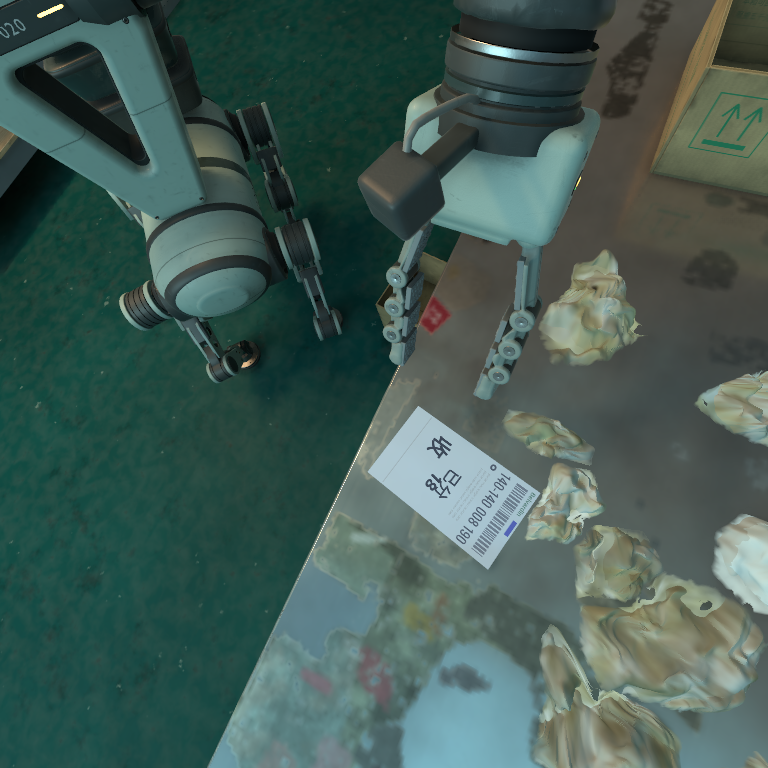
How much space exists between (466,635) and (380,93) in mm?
1809

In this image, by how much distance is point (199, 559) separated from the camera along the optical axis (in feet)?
3.933

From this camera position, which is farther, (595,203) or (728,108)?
(595,203)

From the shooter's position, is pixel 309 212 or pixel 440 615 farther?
pixel 309 212

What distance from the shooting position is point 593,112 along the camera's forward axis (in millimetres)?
203

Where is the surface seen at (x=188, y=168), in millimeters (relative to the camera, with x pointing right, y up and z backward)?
(-357, 394, -794)

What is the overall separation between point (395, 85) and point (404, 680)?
6.085ft

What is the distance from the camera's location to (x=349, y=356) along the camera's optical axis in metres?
1.312

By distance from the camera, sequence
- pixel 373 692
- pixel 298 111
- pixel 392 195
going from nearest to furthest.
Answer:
pixel 392 195, pixel 373 692, pixel 298 111

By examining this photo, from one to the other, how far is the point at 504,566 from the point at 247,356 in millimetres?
1128

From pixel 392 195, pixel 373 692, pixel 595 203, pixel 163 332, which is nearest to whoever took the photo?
pixel 392 195

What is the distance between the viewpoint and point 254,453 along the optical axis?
49.88 inches

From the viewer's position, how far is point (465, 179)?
0.208 m

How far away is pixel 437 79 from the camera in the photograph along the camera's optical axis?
159.3 centimetres

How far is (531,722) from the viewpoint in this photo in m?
0.317

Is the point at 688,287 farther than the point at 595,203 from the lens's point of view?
No

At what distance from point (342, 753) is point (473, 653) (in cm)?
12.4

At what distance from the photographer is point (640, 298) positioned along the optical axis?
40.0 cm

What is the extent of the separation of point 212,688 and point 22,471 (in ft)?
2.983

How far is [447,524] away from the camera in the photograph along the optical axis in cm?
36.7

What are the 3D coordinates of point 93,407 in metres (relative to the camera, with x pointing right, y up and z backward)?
(-0.939, -0.076, -1.405)

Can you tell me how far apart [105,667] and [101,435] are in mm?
646

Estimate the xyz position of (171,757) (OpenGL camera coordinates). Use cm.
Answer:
(-52.0, -91.3, -106.2)
